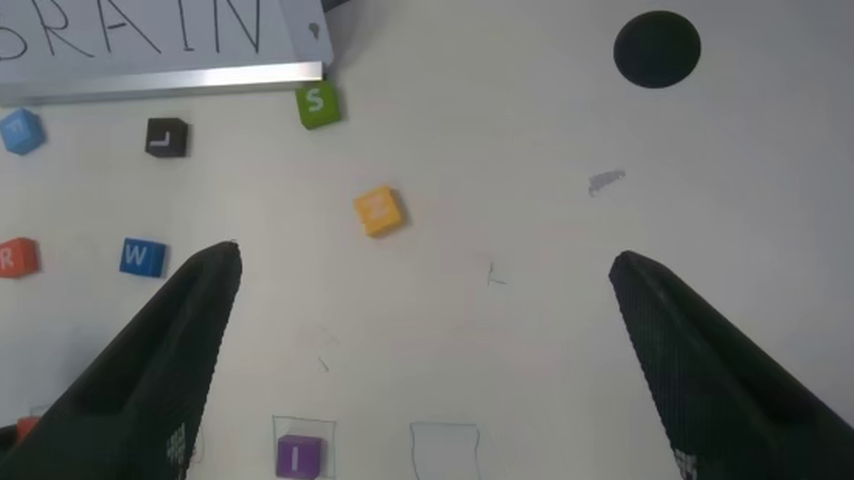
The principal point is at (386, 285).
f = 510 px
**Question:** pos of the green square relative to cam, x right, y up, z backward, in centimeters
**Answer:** (-5.3, 13.9, -39.5)

